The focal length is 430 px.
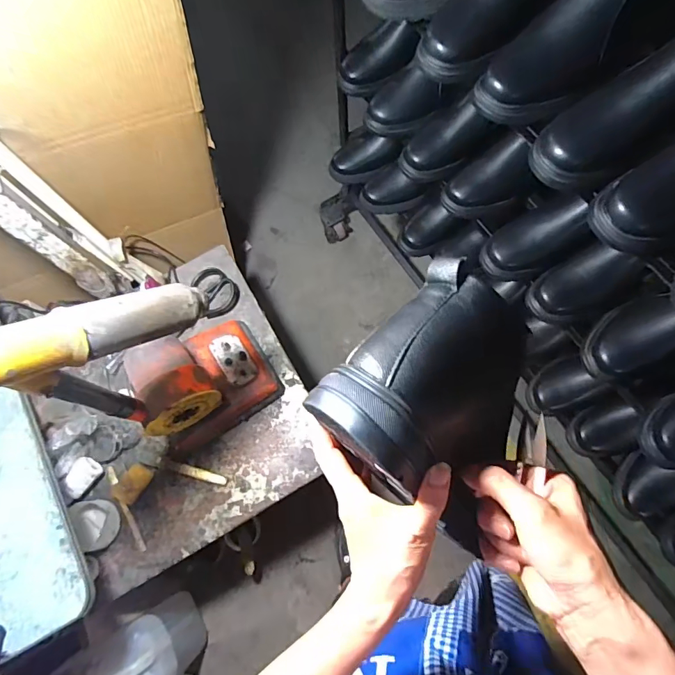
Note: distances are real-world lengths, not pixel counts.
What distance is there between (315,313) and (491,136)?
0.769 metres

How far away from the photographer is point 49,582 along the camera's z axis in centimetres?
63.7

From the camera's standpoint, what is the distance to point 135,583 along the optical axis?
80.2 centimetres

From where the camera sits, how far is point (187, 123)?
756 millimetres

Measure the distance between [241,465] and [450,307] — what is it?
70.4 centimetres

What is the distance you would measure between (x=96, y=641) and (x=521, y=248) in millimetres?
1082

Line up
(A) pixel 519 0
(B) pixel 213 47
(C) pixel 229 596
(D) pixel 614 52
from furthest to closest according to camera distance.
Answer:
(B) pixel 213 47 → (C) pixel 229 596 → (D) pixel 614 52 → (A) pixel 519 0

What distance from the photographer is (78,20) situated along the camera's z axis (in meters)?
0.553

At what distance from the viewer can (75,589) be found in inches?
25.01

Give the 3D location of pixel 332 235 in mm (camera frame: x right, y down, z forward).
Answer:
(-16, -318, 1348)

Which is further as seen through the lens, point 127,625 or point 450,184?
point 127,625

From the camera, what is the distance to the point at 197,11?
127.0 centimetres

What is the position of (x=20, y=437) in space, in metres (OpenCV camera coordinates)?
(-0.513, 0.161, 0.700)

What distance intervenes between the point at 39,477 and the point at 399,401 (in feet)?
2.264

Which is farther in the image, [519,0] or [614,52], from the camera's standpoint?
[614,52]

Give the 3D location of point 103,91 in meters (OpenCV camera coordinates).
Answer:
(-0.342, -0.360, 0.633)

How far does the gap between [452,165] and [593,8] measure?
29.6 centimetres

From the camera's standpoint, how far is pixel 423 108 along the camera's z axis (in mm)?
796

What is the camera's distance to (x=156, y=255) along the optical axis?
1003mm

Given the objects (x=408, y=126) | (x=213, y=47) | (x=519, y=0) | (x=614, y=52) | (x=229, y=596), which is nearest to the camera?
(x=519, y=0)

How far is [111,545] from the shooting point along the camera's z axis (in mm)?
810

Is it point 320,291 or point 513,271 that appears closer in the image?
point 513,271

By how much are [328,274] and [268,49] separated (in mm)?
787
